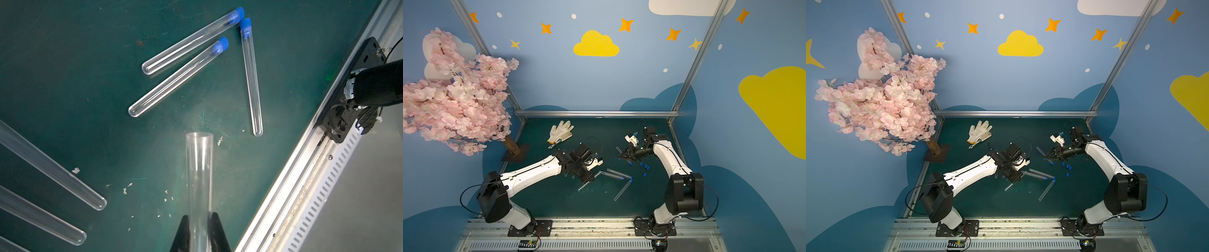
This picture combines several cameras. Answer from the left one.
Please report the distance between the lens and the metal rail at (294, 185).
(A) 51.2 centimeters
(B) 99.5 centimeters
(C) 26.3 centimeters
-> (C) 26.3 centimeters
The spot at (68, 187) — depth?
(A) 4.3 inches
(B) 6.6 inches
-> (B) 6.6 inches
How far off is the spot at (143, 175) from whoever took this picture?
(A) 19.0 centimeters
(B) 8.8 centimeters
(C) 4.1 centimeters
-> (A) 19.0 centimeters
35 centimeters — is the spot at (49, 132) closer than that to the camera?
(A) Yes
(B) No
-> (A) Yes
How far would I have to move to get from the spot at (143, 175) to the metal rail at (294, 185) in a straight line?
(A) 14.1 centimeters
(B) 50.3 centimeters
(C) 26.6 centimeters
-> (C) 26.6 centimeters
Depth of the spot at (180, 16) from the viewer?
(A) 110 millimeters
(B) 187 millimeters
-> (B) 187 millimeters
